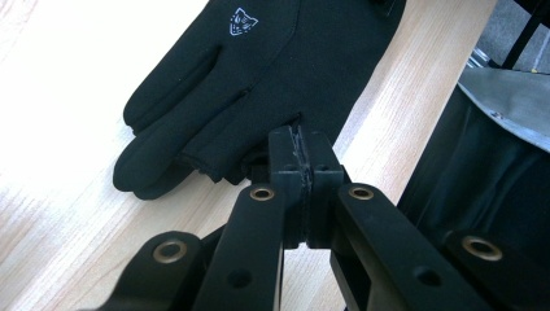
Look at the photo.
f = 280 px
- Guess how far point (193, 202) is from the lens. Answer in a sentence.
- I'd estimate 0.164 metres.
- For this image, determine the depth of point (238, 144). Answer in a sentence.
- Point (238, 144) sits about 0.148 metres away.
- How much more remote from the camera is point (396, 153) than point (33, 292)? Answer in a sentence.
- It's 0.061 metres farther away.
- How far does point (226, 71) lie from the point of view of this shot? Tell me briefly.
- Roughly 0.158 metres from the viewpoint.
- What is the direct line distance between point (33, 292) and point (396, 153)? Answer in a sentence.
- I'd say 0.227 metres.
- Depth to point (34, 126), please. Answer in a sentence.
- It's 0.151 metres away.
